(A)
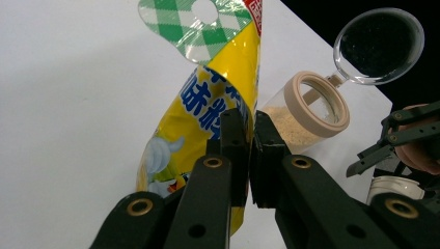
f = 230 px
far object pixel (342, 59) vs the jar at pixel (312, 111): pixel (342, 59)
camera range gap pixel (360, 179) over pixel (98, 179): 0.149 m
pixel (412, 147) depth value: 0.236 m
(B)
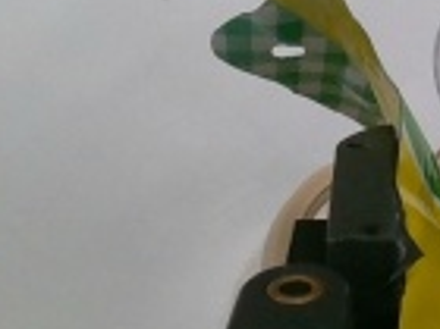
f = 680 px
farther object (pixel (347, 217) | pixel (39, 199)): pixel (39, 199)
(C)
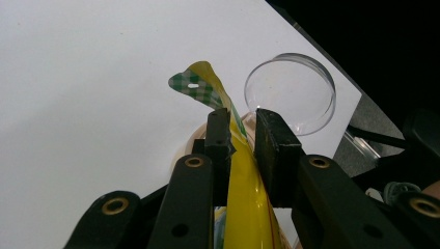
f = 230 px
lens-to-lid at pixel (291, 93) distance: 0.199 m
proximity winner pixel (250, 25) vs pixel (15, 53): pixel (15, 53)
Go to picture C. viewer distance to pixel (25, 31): 0.276 m
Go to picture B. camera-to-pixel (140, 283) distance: 0.294 m
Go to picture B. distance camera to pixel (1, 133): 0.312 m
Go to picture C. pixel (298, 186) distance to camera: 0.078 m
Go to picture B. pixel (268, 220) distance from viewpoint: 0.310 m
